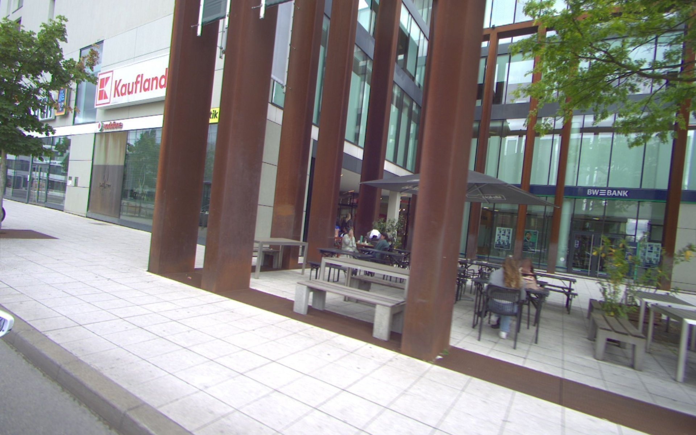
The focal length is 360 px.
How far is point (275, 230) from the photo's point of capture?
9.39 meters

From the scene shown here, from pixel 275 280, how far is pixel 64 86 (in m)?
7.81

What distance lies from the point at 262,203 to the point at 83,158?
12.1 meters

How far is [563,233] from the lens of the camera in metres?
19.4

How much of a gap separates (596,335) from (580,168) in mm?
16898

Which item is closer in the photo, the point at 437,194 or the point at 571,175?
the point at 437,194

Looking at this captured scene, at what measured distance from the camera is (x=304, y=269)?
8.65 metres

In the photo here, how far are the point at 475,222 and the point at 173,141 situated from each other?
16.9 m

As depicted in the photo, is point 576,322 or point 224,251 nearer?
point 224,251

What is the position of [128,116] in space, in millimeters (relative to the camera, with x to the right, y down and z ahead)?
(-9278, -4481, 14984)

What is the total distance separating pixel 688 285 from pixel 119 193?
2590 centimetres

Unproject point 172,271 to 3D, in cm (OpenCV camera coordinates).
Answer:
(-335, 80, 675)

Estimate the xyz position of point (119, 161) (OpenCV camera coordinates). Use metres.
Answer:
(-9.77, -2.69, 15.22)

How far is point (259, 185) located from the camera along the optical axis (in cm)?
632

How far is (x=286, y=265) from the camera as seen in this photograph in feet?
29.9

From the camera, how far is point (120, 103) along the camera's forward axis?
14600mm

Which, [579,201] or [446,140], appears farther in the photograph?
[579,201]

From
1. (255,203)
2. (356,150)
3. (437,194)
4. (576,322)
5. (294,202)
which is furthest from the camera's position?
(356,150)

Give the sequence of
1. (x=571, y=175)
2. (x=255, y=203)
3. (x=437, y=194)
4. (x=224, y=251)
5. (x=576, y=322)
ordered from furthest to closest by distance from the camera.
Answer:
(x=571, y=175), (x=576, y=322), (x=255, y=203), (x=224, y=251), (x=437, y=194)

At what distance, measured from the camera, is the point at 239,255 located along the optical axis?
6.06 metres

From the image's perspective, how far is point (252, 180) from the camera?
617 cm

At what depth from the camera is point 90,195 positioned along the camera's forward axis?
16.7 meters

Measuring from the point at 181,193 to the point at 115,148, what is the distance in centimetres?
1148
